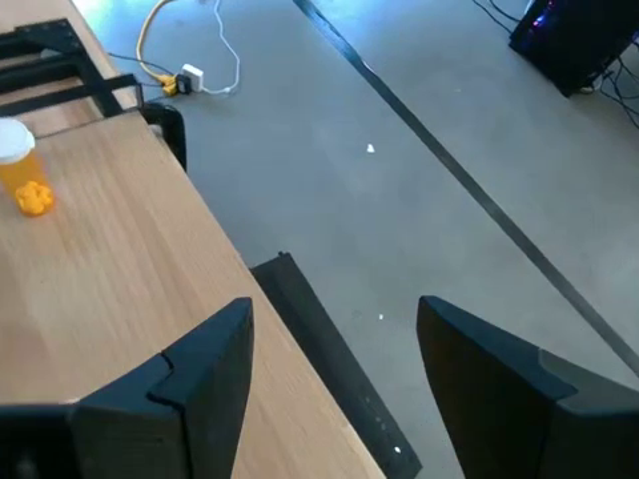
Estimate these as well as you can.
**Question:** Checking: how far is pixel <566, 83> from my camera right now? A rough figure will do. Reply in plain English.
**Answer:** It's roughly 8 feet from the lens.

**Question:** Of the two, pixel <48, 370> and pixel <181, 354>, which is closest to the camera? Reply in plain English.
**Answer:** Going with pixel <181, 354>.

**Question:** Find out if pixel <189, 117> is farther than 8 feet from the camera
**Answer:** no

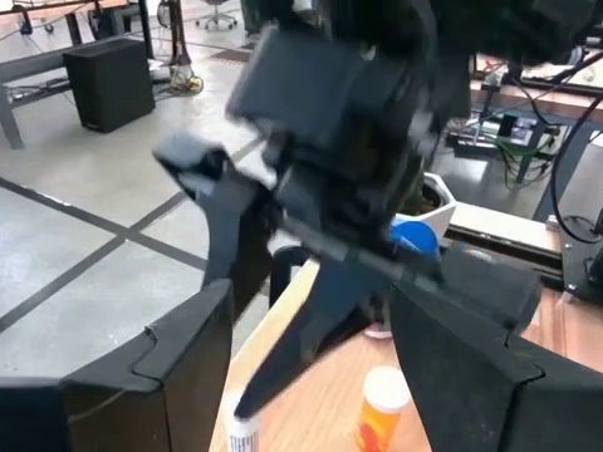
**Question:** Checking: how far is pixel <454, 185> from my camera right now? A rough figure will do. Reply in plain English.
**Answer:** It's roughly 8 feet from the lens.

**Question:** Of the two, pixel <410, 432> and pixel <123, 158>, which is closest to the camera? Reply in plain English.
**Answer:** Going with pixel <410, 432>.

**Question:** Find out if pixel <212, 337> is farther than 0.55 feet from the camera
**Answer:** no

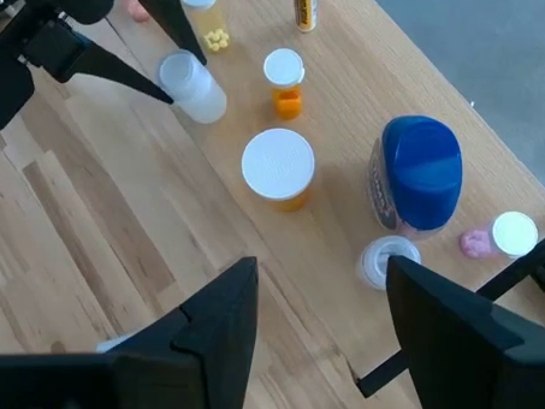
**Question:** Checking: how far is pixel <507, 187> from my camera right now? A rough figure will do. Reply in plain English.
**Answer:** It's roughly 1 foot from the lens.

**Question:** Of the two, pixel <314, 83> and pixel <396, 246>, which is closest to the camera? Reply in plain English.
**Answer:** Going with pixel <396, 246>.

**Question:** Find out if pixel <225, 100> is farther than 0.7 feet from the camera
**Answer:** yes

